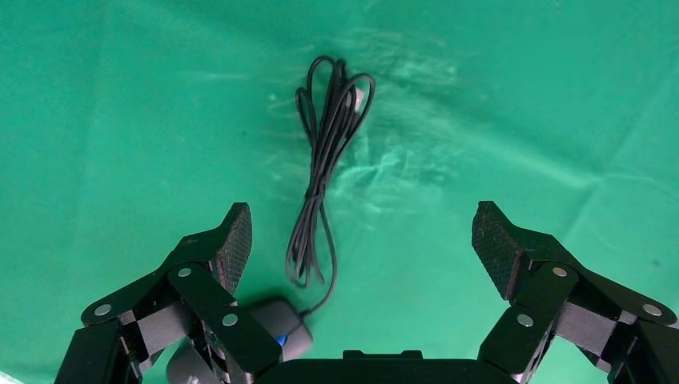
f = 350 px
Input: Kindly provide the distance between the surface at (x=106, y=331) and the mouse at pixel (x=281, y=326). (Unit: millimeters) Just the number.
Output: 179
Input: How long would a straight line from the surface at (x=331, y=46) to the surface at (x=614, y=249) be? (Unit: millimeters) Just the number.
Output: 275
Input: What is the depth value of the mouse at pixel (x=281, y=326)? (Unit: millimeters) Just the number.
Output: 247
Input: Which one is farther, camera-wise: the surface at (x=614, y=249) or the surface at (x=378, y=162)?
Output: surface at (x=614, y=249)
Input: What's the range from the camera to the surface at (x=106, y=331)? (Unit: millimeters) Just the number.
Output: 80
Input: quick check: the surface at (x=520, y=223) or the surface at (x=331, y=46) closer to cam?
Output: surface at (x=331, y=46)
